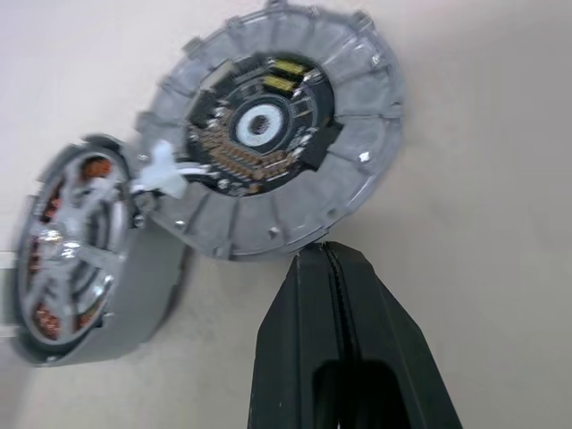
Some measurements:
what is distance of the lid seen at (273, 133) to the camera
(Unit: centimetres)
11.0 cm
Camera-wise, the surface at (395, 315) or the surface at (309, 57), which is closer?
the surface at (395, 315)
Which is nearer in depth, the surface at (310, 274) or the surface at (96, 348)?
the surface at (310, 274)
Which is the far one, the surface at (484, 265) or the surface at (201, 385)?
the surface at (201, 385)
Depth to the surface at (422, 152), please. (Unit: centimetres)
10.7 cm
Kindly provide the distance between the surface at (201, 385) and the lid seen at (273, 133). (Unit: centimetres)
9.3 cm
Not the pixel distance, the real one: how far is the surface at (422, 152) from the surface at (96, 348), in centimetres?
12.9 cm
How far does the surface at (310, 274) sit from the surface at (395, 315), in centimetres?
1.9 cm
